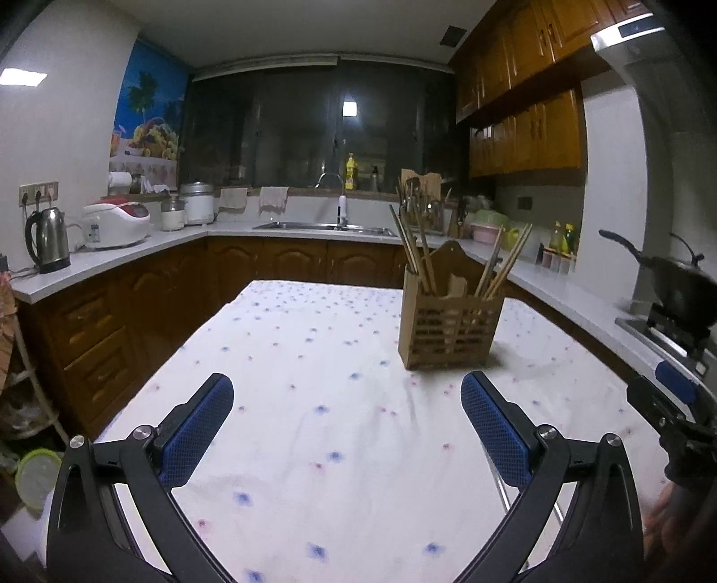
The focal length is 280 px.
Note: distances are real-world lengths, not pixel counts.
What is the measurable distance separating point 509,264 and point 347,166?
1654 mm

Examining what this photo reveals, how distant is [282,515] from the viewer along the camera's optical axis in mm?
165

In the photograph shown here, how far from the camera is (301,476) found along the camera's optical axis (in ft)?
0.680

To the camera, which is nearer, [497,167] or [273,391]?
[273,391]

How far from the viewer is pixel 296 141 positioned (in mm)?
1903

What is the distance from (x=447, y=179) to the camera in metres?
1.919

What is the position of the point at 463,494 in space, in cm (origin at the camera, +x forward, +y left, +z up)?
(18.5, -10.7, -18.0)

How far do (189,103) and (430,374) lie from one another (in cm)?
267.8

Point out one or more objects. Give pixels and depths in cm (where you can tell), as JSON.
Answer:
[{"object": "black wok", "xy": [681, 287]}, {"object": "sink", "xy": [326, 227]}, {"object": "kettle", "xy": [46, 239]}, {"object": "wooden utensil holder", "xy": [450, 329], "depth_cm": 37.3}, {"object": "rice cooker", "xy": [117, 224], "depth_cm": 81.8}]

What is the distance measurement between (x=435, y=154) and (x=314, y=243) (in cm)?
127.4

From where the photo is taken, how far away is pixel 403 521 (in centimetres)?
16.4

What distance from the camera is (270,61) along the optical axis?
5.298 ft

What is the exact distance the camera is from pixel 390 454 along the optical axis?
0.239m

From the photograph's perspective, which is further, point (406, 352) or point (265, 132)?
point (265, 132)

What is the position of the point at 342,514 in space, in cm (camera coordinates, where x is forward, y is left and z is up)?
(17.2, 0.2, -17.7)

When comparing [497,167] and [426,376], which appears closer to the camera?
[426,376]

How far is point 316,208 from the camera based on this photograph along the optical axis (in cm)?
188.3

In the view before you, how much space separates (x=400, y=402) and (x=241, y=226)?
1.543 m
